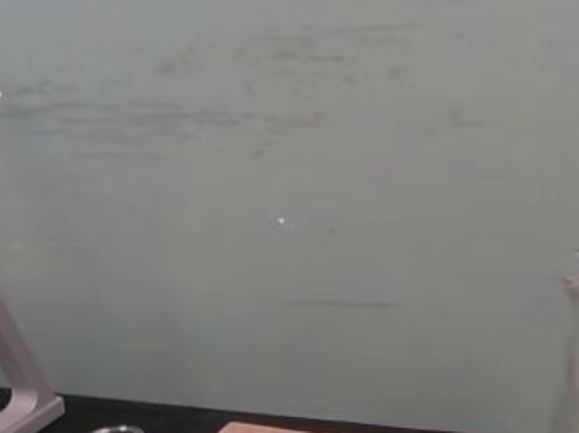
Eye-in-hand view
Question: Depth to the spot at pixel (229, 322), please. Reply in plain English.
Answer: In this image, the depth of the spot at pixel (229, 322) is roughly 769 millimetres.

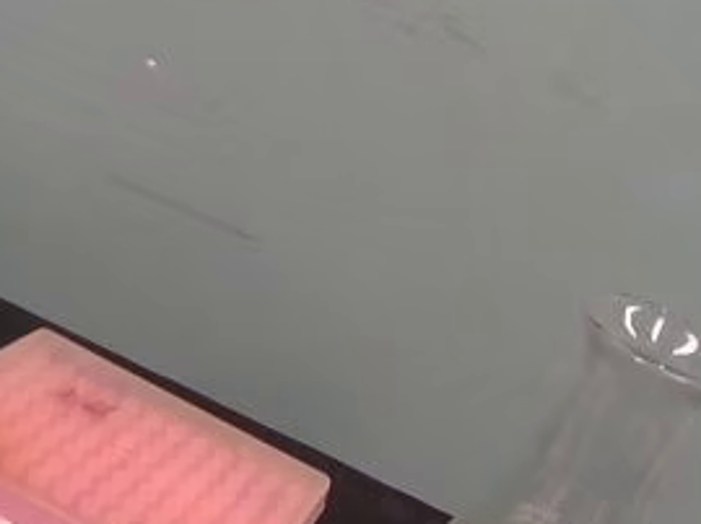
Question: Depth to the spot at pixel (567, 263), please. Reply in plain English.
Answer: In this image, the depth of the spot at pixel (567, 263) is roughly 659 millimetres.

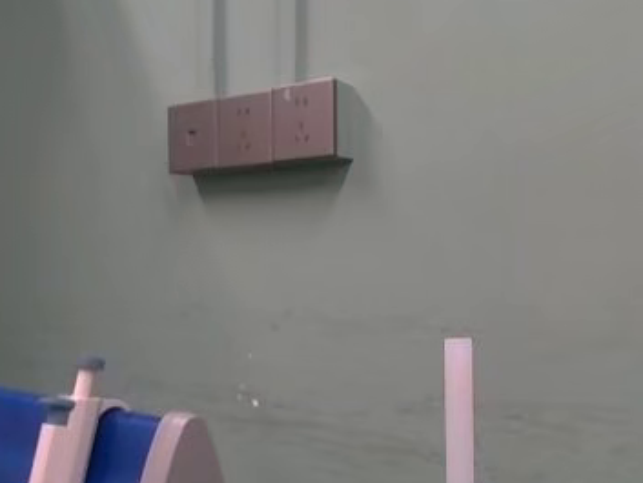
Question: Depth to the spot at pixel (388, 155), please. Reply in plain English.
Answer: In this image, the depth of the spot at pixel (388, 155) is roughly 795 millimetres.

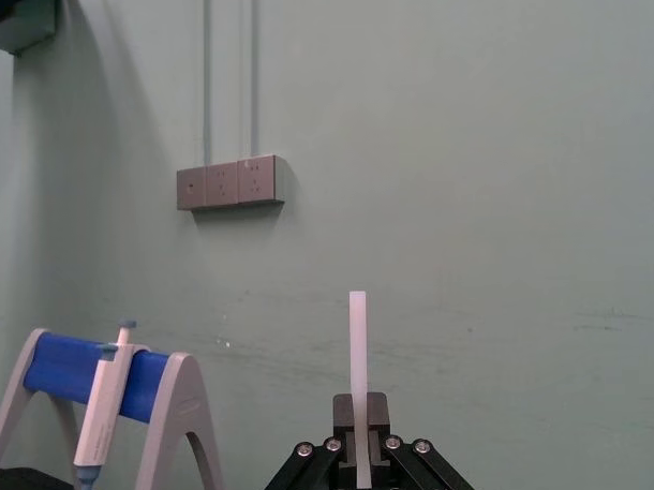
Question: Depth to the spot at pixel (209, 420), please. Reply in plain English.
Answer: In this image, the depth of the spot at pixel (209, 420) is roughly 457 millimetres.

